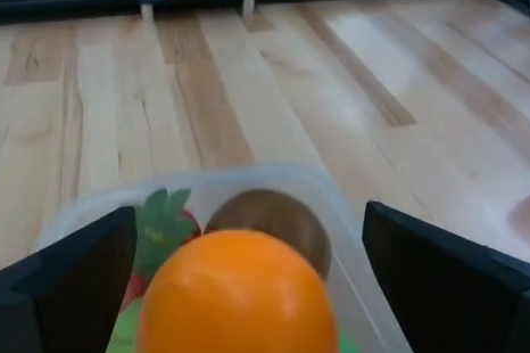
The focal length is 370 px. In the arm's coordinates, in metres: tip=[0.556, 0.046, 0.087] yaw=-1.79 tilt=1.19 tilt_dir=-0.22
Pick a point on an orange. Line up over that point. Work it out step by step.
Orange: at (238, 294)
Where the gripper would land: (236, 339)
Offset right in the image: about -0.004 m
Offset up in the image: about -0.029 m, after correcting for the viewing angle (in raw pixels, the point is above the landing spot)
Image right, in the arm's axes = (cos(yaw), sin(yaw)) = (cos(-1.79), sin(-1.79)) = (-0.217, -0.976)
Image up, in the arm's axes = (-sin(yaw), cos(yaw)) = (0.976, -0.217)
Move = offset right * image right + offset up * image up = -0.004 * (-0.217, -0.976) + (-0.029) * (0.976, -0.217) = (-0.027, 0.010) m
Target = tip + move = (0.556, 0.046) + (-0.027, 0.010) = (0.529, 0.056) m
Length of the move = sqrt((-0.027)^2 + 0.010^2) = 0.029 m
Lined up already (within 0.02 m)? 0.029 >= 0.02, so no
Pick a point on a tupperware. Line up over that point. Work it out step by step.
Tupperware: at (334, 204)
Where the gripper would land: (236, 339)
Offset right in the image: about 0.063 m
Offset up in the image: about 0.077 m
Image right, in the arm's axes = (cos(yaw), sin(yaw)) = (cos(-1.79), sin(-1.79)) = (-0.217, -0.976)
Image up, in the arm's axes = (-sin(yaw), cos(yaw)) = (0.976, -0.217)
Move = offset right * image right + offset up * image up = 0.063 * (-0.217, -0.976) + 0.077 * (0.976, -0.217) = (0.061, -0.078) m
Target = tip + move = (0.556, 0.046) + (0.061, -0.078) = (0.617, -0.032) m
Length of the move = sqrt(0.061^2 + (-0.078)^2) = 0.099 m
Lined up already (within 0.02 m)? 0.099 >= 0.02, so no
